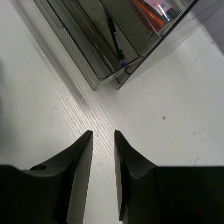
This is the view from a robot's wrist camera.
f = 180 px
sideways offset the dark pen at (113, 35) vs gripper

0.009 m right

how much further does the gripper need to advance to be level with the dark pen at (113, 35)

0.192 m

